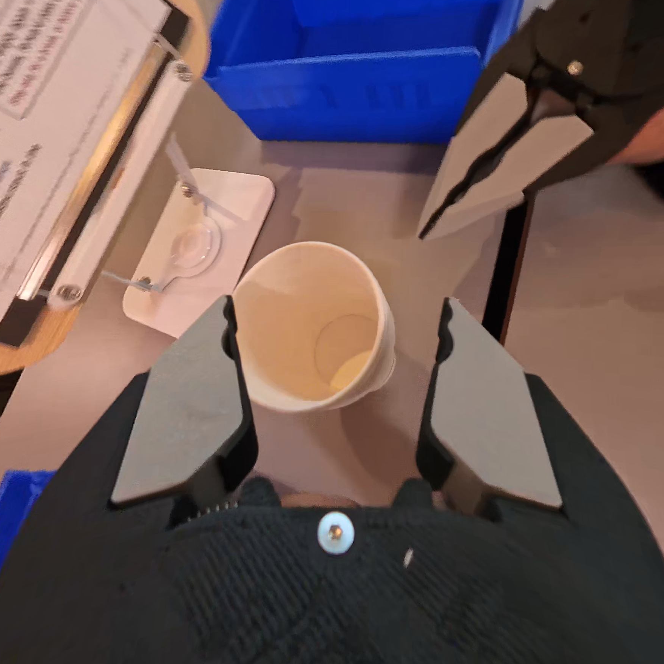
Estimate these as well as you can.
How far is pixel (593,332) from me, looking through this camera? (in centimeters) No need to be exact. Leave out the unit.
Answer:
24
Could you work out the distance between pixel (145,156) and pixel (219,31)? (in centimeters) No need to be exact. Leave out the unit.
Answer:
22
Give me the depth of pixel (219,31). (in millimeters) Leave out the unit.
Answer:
321
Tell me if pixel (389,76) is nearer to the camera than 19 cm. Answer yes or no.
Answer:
no
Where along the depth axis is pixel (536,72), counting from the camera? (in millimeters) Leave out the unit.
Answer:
163
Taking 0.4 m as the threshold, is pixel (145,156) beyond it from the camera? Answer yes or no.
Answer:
no
